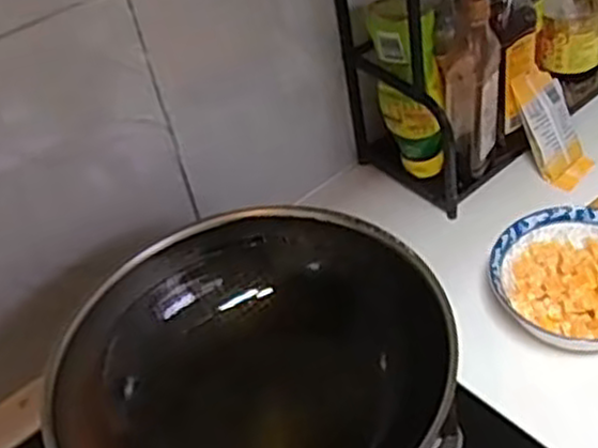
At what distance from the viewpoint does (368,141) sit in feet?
3.250

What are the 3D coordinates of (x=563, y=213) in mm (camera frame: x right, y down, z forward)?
(287, -11, 836)

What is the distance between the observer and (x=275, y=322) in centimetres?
71.3

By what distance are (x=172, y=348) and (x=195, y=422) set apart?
0.065 meters

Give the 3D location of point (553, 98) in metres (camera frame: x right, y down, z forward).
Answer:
(0.310, -0.152, 0.931)

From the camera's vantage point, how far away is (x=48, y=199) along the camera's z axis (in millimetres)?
775

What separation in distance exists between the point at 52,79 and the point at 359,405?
14.82 inches

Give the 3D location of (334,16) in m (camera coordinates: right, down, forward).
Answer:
(0.041, -0.232, 0.886)

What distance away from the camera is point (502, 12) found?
0.865 metres

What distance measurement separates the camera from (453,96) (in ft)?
2.896

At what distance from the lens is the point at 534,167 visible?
3.155 feet

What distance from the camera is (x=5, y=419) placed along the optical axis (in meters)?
0.832

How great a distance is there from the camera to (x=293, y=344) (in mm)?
710

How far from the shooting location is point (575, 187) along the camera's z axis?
3.137ft
